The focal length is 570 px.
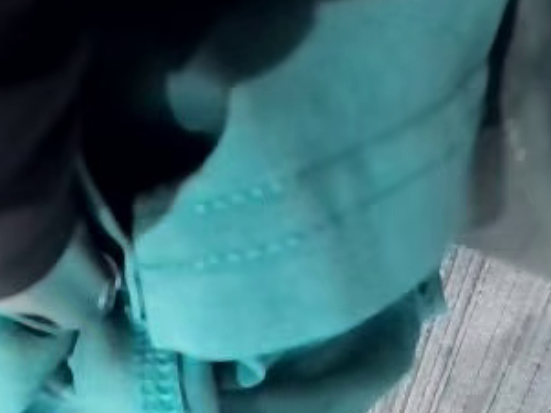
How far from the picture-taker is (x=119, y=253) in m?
0.083

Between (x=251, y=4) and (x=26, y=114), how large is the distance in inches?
1.43

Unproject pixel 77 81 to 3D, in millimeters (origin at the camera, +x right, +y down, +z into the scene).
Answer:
(-23, -15, 69)

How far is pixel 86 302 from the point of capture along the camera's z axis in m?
0.083

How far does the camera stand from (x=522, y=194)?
19.9cm

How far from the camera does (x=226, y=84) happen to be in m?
0.082

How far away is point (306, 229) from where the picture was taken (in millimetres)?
82

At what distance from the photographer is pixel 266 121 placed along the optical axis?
0.267 feet

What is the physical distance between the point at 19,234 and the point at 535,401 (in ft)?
2.091

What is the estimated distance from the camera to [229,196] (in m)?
0.079

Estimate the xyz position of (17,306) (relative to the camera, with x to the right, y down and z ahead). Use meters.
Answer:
(-0.039, 0.014, 0.081)

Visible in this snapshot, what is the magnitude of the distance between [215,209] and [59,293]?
1.04 inches

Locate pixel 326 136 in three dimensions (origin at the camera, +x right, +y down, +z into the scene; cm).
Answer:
(0.7, -0.9, 8.6)

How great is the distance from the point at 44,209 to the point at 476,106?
0.081 meters

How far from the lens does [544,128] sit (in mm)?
185

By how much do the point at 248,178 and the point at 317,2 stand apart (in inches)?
1.00

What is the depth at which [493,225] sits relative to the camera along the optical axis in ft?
0.695
